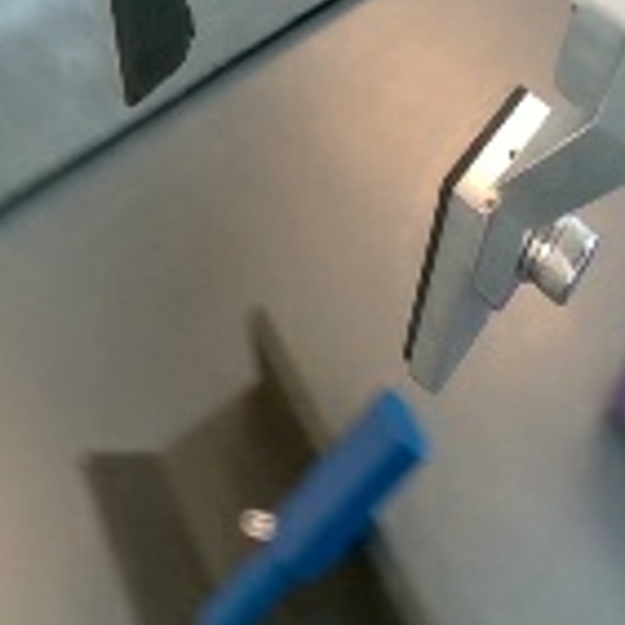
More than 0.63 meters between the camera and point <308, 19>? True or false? False.
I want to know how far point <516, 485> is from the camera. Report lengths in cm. About 29.9 centimeters.
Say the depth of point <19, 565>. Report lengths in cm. About 28.7 centimeters.
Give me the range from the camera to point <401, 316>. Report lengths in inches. About 13.2 inches.
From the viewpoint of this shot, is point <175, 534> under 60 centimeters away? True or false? True.
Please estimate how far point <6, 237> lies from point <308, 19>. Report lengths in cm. About 20.1 centimeters.
